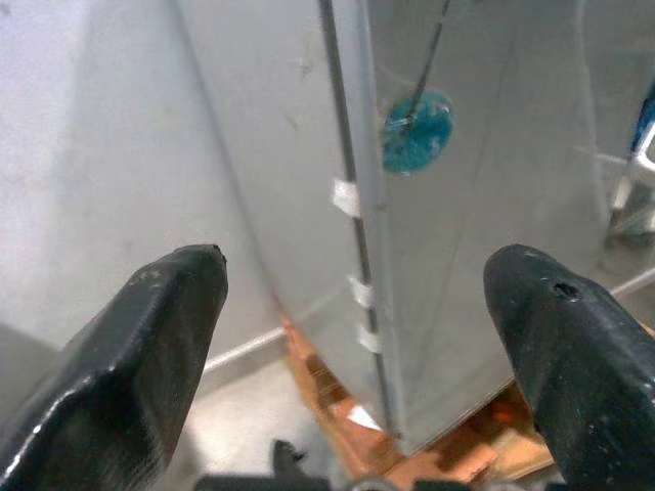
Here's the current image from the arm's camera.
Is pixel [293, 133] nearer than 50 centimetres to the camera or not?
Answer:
Yes.
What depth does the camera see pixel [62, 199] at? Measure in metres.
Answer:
About 0.70 metres.
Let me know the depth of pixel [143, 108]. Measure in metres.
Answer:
About 0.70 metres.
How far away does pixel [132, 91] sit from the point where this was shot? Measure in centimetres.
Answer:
About 68 centimetres.
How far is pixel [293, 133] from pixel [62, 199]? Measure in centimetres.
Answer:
About 52 centimetres.
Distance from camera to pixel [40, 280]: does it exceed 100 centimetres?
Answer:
No.
